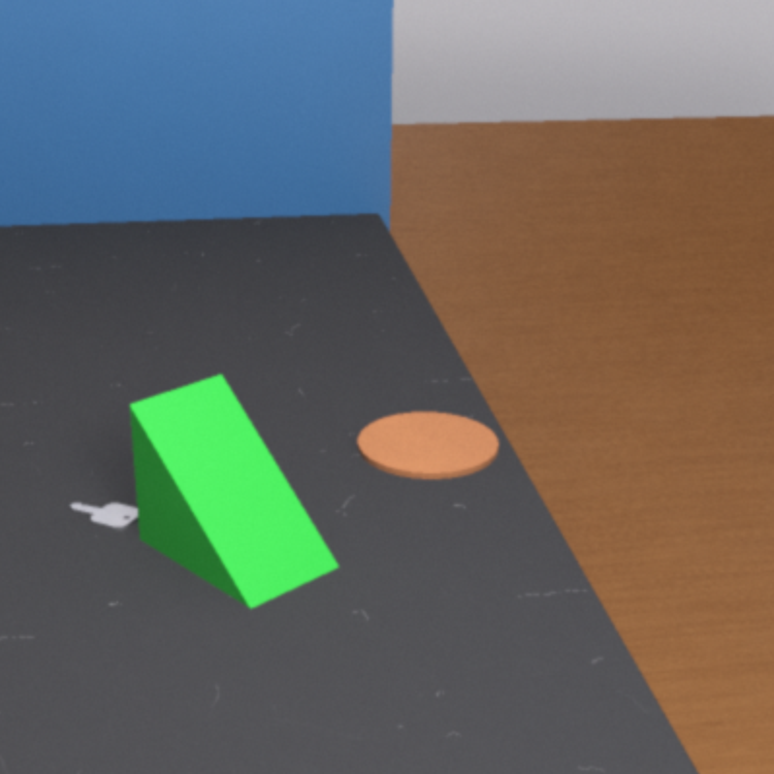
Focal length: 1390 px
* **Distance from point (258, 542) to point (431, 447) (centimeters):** 18
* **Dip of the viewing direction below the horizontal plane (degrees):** 23
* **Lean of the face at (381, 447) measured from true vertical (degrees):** 90
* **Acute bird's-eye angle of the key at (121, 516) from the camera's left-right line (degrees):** 25
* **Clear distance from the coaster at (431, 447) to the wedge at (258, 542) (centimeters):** 10
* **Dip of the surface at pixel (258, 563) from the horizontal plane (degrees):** 40
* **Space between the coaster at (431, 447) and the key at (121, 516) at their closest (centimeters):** 15
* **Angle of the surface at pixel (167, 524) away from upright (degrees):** 0
